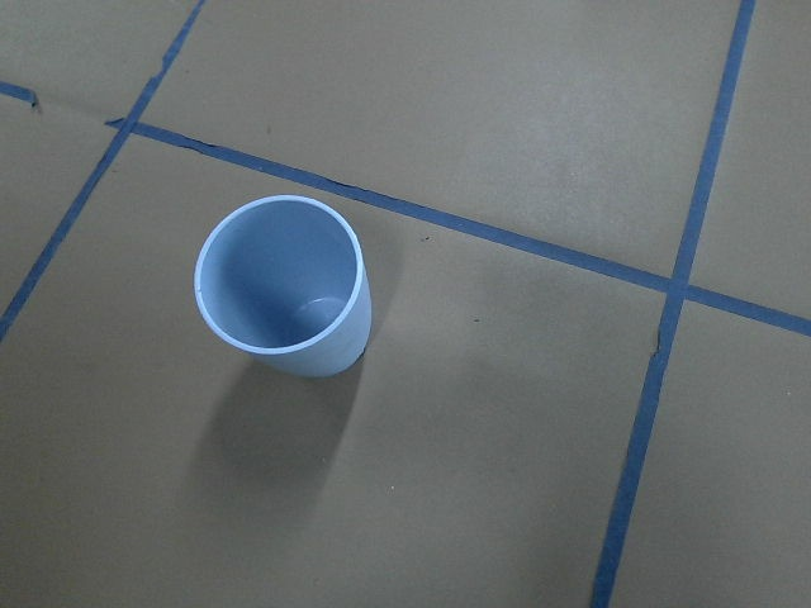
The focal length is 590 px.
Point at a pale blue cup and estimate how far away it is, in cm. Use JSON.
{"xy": [280, 272], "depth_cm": 33.7}
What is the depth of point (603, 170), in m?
0.392
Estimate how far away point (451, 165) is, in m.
0.402
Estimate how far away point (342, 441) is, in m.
0.344
